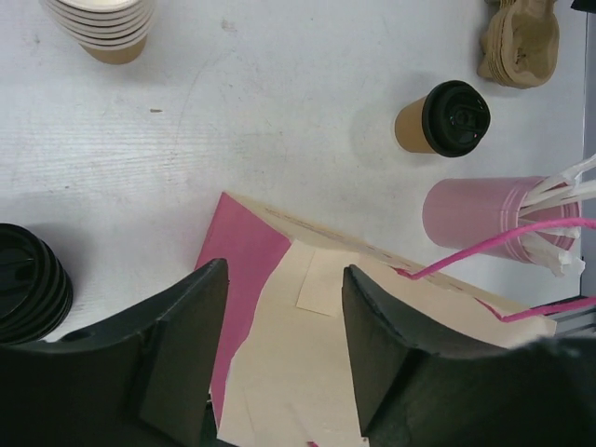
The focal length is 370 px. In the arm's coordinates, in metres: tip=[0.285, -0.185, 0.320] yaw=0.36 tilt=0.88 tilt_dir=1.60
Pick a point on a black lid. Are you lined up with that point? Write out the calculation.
Black lid: pixel (456, 115)
Going straight down, the gripper lands at: (201, 225)
Offset right in the image ≈ 0.277 m
Offset up in the image ≈ 0.129 m
Image right, in the arm's axes = (cos(yaw), sin(yaw)) = (cos(0.36), sin(0.36)) = (0.936, 0.352)
Image up, in the arm's axes = (-sin(yaw), cos(yaw)) = (-0.352, 0.936)
Move = offset right × image right + offset up × image up = 0.277 × (0.936, 0.352) + 0.129 × (-0.352, 0.936) = (0.214, 0.218) m
New position = tip + move = (0.285, -0.185) + (0.214, 0.218) = (0.499, 0.033) m
Length of the move = √(0.214² + 0.218²) = 0.305 m
Lined up (within 0.02 m)? 0.305 ≥ 0.02, so no
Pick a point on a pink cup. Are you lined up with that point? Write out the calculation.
Pink cup: pixel (467, 211)
Going straight down, the gripper lands at: (201, 225)
Offset right in the image ≈ 0.320 m
Offset up in the image ≈ 0.018 m
Image right, in the arm's axes = (cos(yaw), sin(yaw)) = (cos(0.36), sin(0.36)) = (0.936, 0.352)
Image up, in the arm's axes = (-sin(yaw), cos(yaw)) = (-0.352, 0.936)
Move = offset right × image right + offset up × image up = 0.320 × (0.936, 0.352) + 0.018 × (-0.352, 0.936) = (0.293, 0.129) m
New position = tip + move = (0.285, -0.185) + (0.293, 0.129) = (0.578, -0.056) m
Length of the move = √(0.293² + 0.129²) = 0.320 m
Lined up (within 0.02 m)? 0.320 ≥ 0.02, so no
